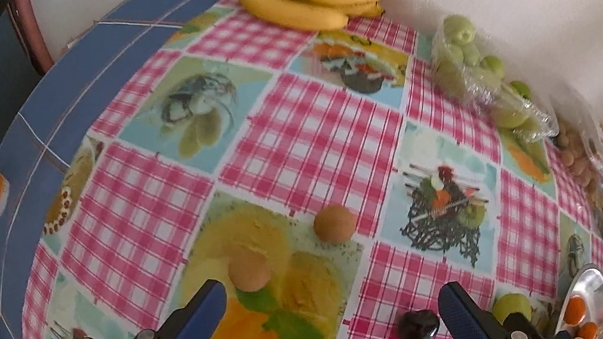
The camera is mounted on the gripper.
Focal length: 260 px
### Hey, how wide's the small brown fruit at [333, 222]?
About 27mm.

### Estimate the distance that separates the small brown fruit at [333, 222] and the green apple at [490, 63].
About 313mm.

